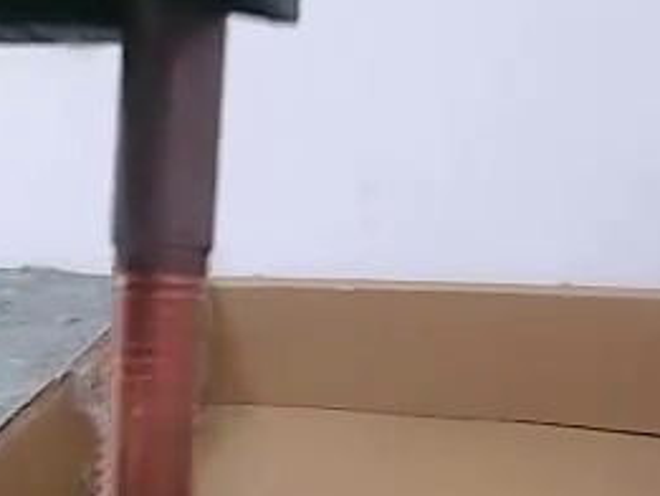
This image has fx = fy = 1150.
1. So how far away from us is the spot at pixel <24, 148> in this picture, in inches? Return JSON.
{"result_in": 24.1}
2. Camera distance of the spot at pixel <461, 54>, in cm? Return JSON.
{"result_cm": 53.3}
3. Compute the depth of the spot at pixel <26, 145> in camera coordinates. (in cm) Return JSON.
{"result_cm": 61.2}
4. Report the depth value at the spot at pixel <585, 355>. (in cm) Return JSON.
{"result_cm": 40.9}
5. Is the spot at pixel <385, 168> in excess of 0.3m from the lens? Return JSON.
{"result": true}
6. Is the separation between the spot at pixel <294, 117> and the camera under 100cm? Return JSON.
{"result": true}
